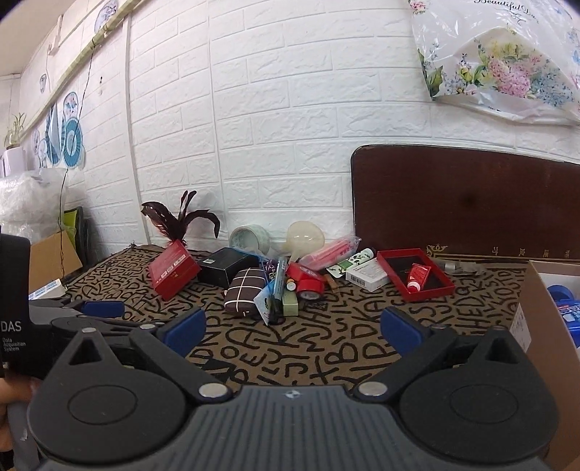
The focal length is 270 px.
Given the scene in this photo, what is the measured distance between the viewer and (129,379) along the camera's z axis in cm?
5.3

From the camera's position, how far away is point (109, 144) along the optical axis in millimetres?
704

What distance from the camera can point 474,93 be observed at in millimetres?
358

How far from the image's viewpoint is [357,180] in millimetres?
520

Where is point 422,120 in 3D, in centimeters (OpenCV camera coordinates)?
(24.8, -25.1, 44.5)

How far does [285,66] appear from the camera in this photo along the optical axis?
0.481 metres

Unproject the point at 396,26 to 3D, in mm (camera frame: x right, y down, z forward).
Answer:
(204, -449, 378)

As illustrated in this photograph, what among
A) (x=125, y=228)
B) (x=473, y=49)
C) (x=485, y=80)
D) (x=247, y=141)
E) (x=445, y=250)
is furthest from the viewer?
(x=125, y=228)

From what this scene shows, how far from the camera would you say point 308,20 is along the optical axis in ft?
1.393

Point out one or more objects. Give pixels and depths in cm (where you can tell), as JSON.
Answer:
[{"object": "red tray", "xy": [433, 294], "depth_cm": 39.4}, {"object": "brown checked case", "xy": [245, 292], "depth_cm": 41.7}, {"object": "white carton", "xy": [366, 275], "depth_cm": 46.5}, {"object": "red box", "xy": [173, 270], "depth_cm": 47.6}, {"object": "black box", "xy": [227, 267], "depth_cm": 49.6}, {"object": "cardboard container", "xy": [547, 326]}]

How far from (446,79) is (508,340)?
18.94 inches

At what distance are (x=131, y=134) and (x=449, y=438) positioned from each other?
91.1cm

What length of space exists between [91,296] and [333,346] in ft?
1.915

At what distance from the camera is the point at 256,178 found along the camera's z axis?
59.9 centimetres

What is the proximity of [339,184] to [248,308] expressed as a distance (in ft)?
1.032

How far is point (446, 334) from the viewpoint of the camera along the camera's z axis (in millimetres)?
78

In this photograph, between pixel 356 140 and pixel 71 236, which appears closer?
pixel 356 140

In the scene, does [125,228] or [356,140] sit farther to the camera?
[125,228]
